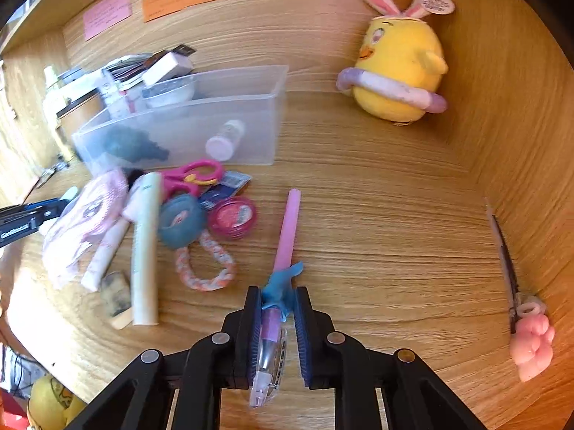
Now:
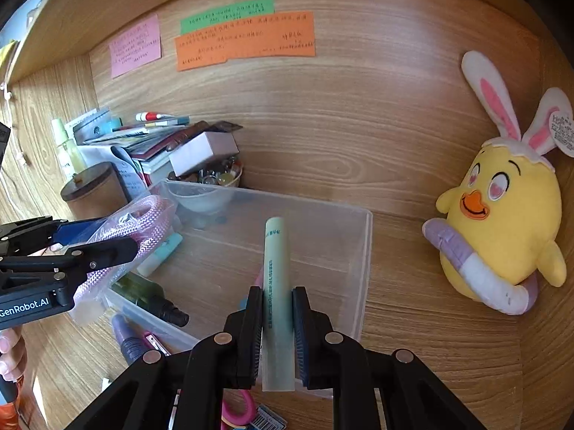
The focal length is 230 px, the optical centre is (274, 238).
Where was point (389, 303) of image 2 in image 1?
[319, 124]
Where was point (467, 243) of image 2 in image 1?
[362, 69]
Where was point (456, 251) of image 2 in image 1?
[355, 73]
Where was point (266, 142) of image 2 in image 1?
[215, 57]
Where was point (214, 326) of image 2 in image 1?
[187, 151]
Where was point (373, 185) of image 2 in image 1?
[299, 72]
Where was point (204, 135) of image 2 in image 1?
[169, 54]
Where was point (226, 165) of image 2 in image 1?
hidden
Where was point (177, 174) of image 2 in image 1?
[149, 86]
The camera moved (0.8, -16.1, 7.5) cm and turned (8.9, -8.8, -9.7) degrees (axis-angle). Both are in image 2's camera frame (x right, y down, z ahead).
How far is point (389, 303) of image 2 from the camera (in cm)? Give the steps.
In image 1: (319, 124)
Lens distortion: too large to triangulate
Depth ≈ 20.7 cm
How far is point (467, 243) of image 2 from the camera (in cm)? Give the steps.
In image 1: (362, 69)
Lens distortion: too large to triangulate
Depth ≈ 15.2 cm
